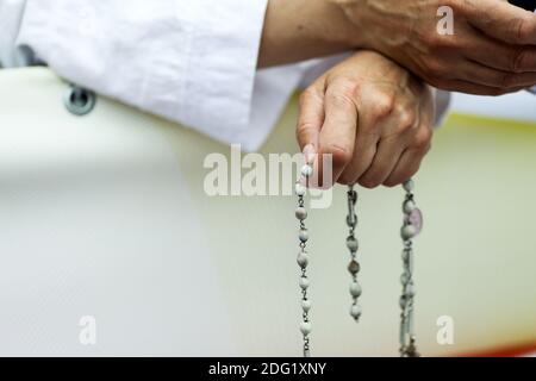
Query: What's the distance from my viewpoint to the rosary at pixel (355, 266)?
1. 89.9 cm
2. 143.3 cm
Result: 1.
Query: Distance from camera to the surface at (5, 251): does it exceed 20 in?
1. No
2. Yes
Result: 2.
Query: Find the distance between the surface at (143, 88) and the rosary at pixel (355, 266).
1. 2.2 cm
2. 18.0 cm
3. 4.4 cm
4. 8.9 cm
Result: 2.
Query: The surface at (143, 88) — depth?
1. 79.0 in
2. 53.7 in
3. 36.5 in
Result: 3.
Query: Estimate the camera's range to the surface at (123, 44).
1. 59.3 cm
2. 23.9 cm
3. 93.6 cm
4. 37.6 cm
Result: 3.
